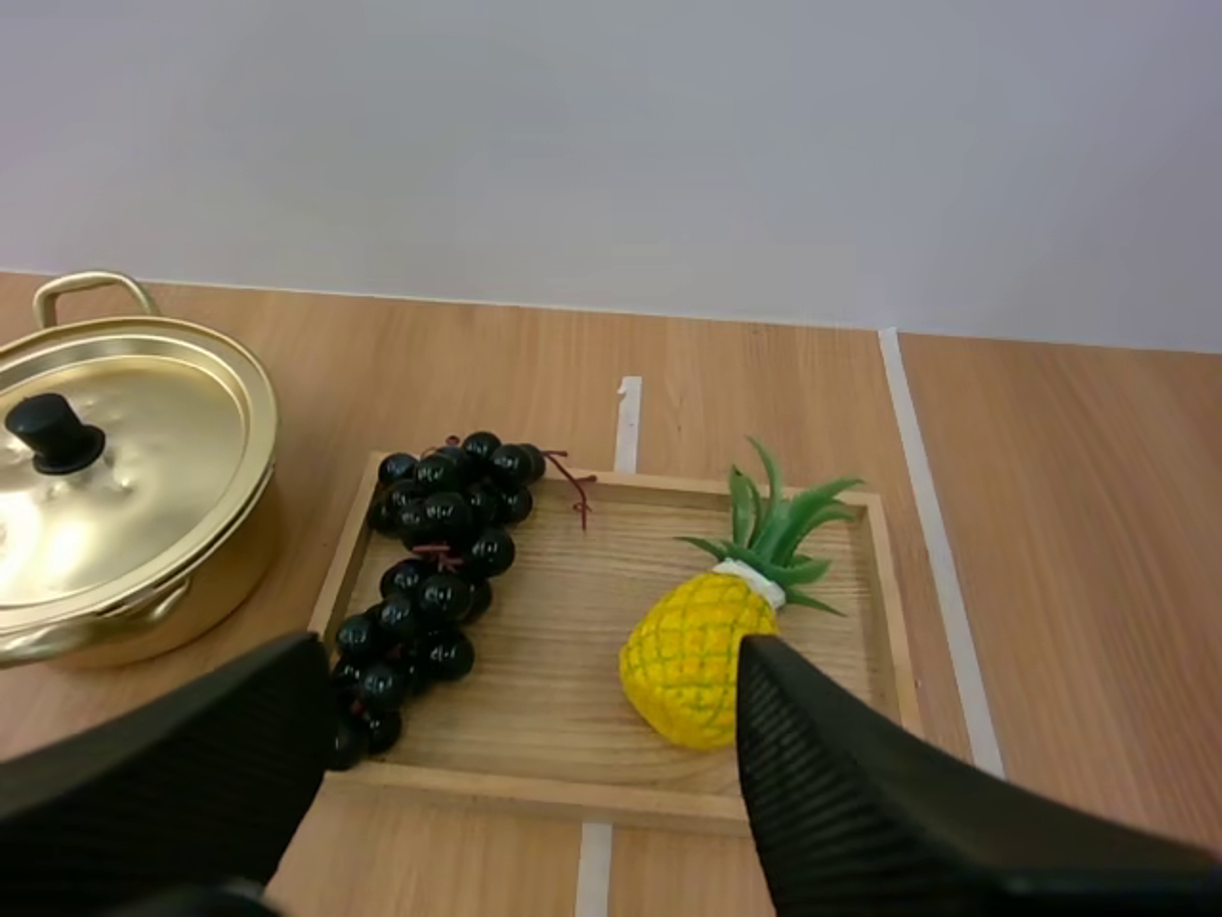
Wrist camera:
Prompt: Cropping steadily from the right border, which object starts losing pixels first: the pineapple or the black knob?
Response: the pineapple

Prompt: Suppose the planner mirrors the frame horizontally. Which side, left or right, holds the black knob?
Response: right

Prompt: Which way should the pot at (138, 440) be pushed to move it toward the middle of the photo, left or right?
Response: right

Prompt: If an object at the centre and the pot at (138, 440) were listed from right to left, would the pot at (138, 440) be listed after or before the centre object?
Response: after

